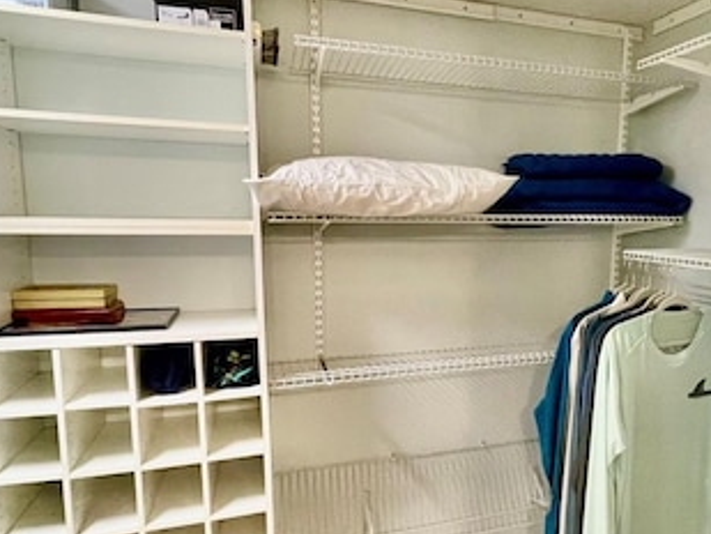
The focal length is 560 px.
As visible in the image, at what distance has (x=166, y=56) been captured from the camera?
1822 millimetres

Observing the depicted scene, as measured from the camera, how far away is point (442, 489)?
2.14 metres

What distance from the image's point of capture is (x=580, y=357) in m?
1.53

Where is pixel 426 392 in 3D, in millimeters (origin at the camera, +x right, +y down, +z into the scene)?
(296, 477, 2103)

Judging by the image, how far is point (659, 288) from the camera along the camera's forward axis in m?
1.78

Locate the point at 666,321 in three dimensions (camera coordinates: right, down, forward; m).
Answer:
(0.91, 0.16, 1.45)

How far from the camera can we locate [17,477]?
164cm

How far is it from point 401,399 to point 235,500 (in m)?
0.65

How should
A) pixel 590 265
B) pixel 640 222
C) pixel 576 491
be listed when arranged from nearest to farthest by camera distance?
pixel 576 491 < pixel 640 222 < pixel 590 265

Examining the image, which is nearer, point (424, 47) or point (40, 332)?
point (40, 332)

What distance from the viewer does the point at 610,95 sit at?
202cm

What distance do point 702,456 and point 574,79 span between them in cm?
141

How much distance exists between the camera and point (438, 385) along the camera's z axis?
2.10 metres

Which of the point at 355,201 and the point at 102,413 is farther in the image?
the point at 102,413

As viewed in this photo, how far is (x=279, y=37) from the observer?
184cm

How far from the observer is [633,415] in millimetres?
1412

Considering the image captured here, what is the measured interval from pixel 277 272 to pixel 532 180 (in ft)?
2.97

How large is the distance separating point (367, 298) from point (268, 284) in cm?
33

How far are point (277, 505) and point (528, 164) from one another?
146 centimetres

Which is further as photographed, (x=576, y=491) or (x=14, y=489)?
(x=14, y=489)

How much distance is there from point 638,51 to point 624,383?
1.37 meters

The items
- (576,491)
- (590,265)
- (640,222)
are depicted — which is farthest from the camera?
(590,265)

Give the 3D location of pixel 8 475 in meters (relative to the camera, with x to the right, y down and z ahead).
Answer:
(-0.81, 0.52, 1.65)
